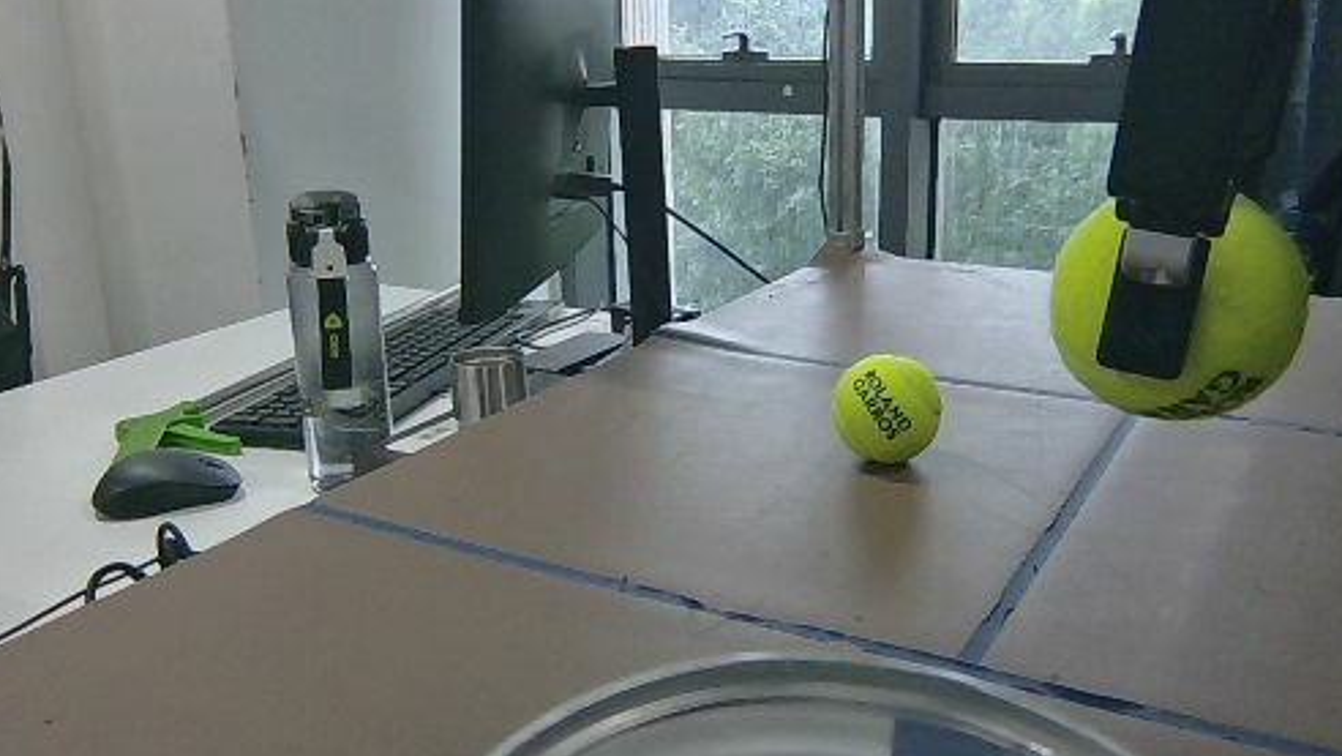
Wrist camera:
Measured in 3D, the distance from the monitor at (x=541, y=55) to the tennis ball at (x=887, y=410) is 50.5 centimetres.
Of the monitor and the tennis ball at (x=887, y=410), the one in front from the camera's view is the tennis ball.
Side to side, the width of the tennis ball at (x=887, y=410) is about 6.6 centimetres.
